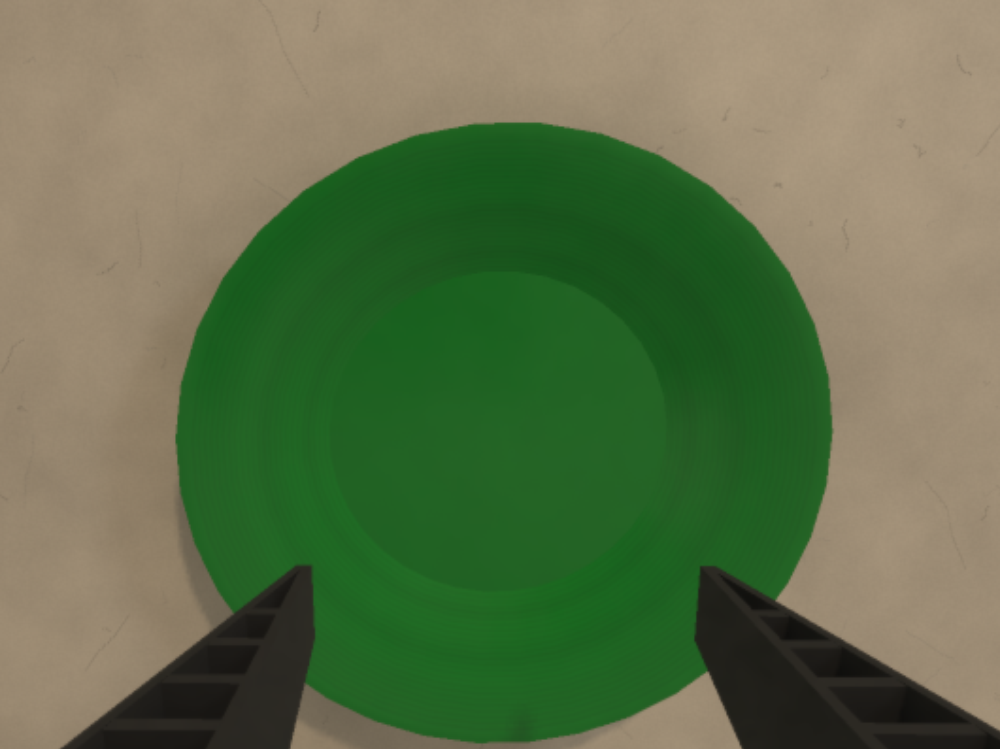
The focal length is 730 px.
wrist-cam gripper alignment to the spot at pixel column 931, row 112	right by 0.108 metres, up by 0.086 metres
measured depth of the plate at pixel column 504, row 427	0.192 metres
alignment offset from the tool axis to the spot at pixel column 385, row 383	left by 0.025 metres, up by 0.018 metres
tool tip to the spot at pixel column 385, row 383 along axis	0.071 metres
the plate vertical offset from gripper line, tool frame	up by 0.007 metres
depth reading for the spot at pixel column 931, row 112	0.179 metres
